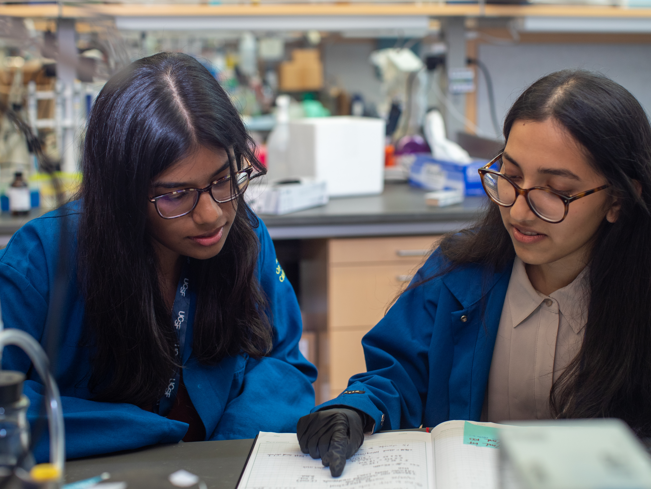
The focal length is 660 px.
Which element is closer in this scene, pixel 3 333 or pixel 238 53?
pixel 3 333

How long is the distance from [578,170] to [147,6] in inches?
70.4

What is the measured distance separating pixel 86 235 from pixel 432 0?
5.71 ft

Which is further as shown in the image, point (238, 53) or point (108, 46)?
point (238, 53)

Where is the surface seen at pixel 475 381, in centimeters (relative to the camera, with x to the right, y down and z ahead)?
(25, 22, 108)

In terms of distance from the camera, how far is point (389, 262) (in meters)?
2.01

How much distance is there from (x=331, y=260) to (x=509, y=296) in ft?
3.03

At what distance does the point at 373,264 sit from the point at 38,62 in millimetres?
1324

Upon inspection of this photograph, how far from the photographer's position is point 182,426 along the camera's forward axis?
94cm

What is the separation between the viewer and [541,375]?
1.08 metres

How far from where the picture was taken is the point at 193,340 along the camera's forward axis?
3.67 ft

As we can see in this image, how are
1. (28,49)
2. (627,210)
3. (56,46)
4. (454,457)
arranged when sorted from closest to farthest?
(454,457) < (627,210) < (28,49) < (56,46)

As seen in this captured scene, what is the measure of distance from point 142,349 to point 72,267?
162mm

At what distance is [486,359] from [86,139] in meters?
0.71

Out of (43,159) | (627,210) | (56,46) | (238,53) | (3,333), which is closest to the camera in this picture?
(3,333)

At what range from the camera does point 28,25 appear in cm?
214

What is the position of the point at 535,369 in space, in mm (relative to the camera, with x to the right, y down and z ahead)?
(347, 207, 1088)

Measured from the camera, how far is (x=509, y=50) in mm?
2688

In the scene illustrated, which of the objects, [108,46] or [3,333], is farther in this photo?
[108,46]

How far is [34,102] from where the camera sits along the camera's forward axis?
2184 mm

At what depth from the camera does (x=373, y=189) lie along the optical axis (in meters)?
2.32

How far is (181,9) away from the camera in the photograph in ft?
7.42

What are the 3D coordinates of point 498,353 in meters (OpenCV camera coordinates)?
(0.29, 0.18, 1.11)
